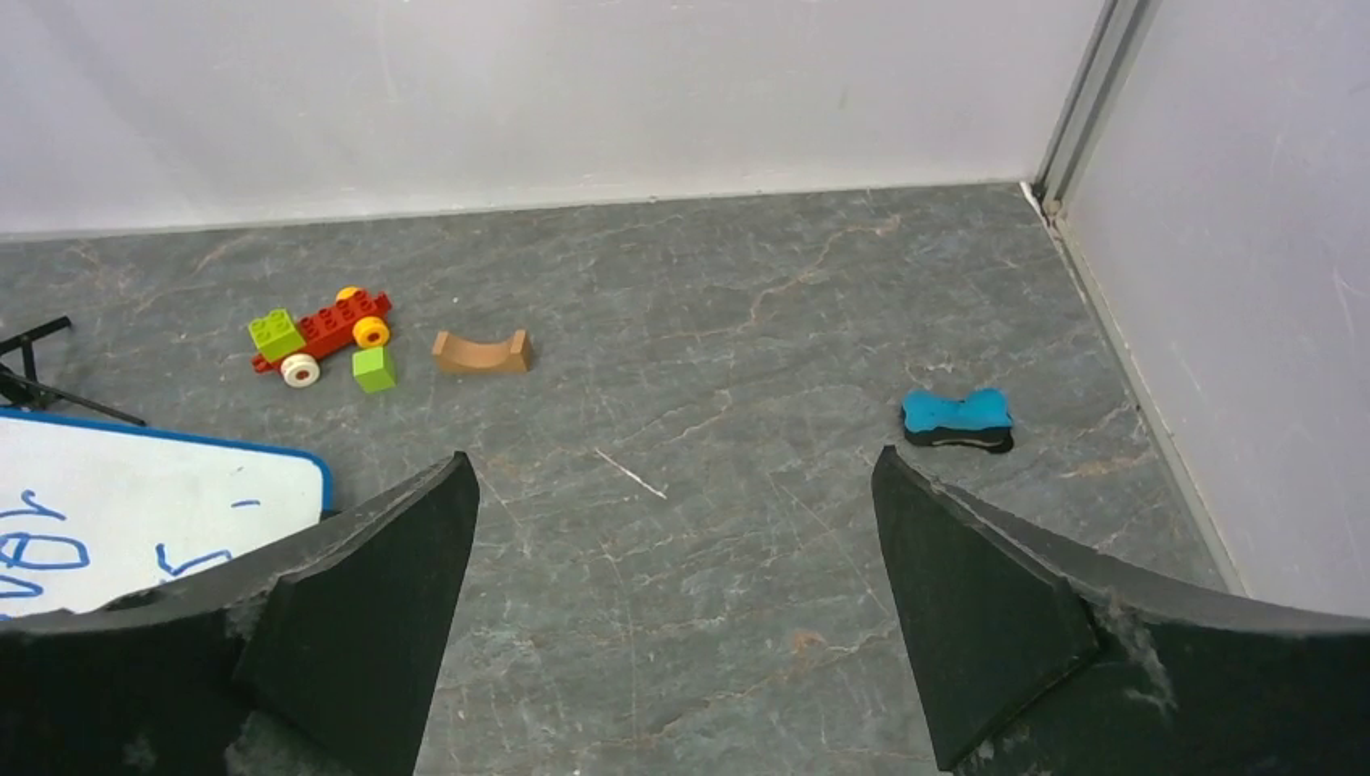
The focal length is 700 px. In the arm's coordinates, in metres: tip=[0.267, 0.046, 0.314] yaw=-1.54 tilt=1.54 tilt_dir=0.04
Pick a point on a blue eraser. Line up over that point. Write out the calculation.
Blue eraser: pixel (958, 417)
Going straight down, the gripper lands at: (723, 750)
Error right in the picture ≈ 0.172 m
Error up in the picture ≈ 0.206 m
Picture right, in the arm's axes = (cos(yaw), sin(yaw)) = (cos(-1.54), sin(-1.54)) = (0.031, -1.000)
Picture up, in the arm's axes = (-sin(yaw), cos(yaw)) = (1.000, 0.031)
Move = error right * picture right + error up * picture up = 0.172 * (0.031, -1.000) + 0.206 * (1.000, 0.031) = (0.211, -0.166) m
Goal = tip + move = (0.267, 0.046) + (0.211, -0.166) = (0.478, -0.120) m
Length of the move = sqrt(0.211^2 + (-0.166)^2) = 0.268 m
Lined up before moving (within 0.02 m)? 0.268 >= 0.02, so no
